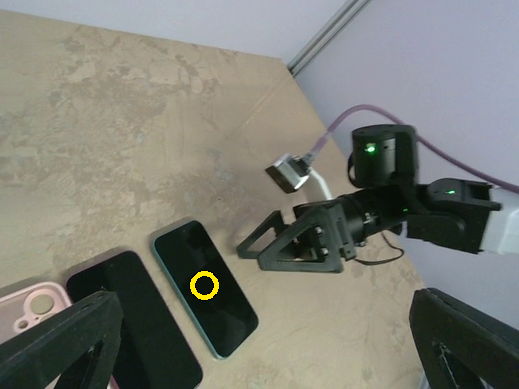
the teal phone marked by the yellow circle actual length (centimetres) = 14.3
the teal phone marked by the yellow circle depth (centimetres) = 34.6
